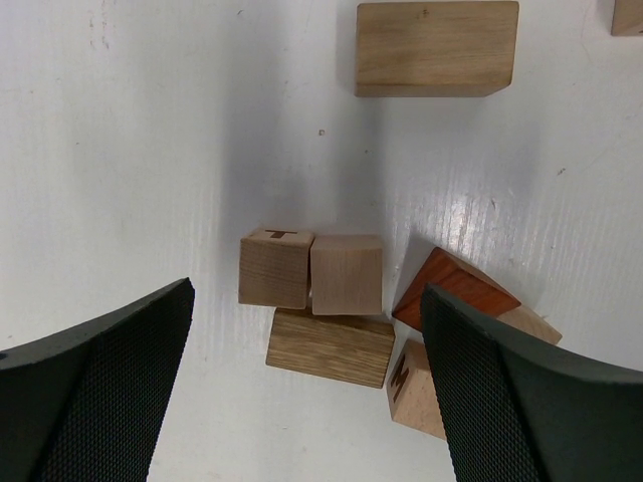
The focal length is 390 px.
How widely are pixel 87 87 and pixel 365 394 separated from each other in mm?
207

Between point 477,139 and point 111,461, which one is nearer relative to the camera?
point 111,461

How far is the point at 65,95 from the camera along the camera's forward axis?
7.37 inches

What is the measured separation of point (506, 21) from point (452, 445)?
145 millimetres

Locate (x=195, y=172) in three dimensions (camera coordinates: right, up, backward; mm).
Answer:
(-61, 35, -191)

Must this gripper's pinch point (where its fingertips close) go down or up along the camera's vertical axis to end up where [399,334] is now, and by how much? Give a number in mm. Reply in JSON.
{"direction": "down", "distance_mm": 29}

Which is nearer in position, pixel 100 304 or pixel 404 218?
pixel 404 218

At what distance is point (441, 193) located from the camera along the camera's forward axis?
0.607 feet

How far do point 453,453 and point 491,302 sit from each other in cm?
6.8

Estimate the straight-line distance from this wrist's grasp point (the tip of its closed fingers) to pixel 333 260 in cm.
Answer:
2.3

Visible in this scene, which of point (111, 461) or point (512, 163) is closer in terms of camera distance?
point (111, 461)

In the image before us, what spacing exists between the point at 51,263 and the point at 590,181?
0.889 feet

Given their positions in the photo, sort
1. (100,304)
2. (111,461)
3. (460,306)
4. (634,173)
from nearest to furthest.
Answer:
1. (111,461)
2. (460,306)
3. (634,173)
4. (100,304)

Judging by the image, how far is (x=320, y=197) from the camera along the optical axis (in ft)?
0.621

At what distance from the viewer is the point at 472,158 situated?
0.593 ft

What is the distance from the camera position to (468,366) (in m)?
0.098

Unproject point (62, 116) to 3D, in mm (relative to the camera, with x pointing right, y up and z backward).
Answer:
(-125, 62, -189)

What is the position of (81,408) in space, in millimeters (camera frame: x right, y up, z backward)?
(-52, -36, -85)

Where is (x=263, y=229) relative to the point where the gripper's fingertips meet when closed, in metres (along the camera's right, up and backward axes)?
(-0.022, 0.025, -0.045)

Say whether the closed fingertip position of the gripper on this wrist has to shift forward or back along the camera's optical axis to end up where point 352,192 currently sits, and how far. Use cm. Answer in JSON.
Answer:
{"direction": "forward", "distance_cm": 3.9}

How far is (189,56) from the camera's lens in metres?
0.180

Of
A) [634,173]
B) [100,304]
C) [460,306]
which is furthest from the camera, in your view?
[100,304]

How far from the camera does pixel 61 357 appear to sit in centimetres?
7.9

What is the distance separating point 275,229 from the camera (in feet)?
0.635

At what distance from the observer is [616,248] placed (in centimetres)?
18.5

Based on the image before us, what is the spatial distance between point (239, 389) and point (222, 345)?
1.05 inches

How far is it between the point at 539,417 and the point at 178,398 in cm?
20.0
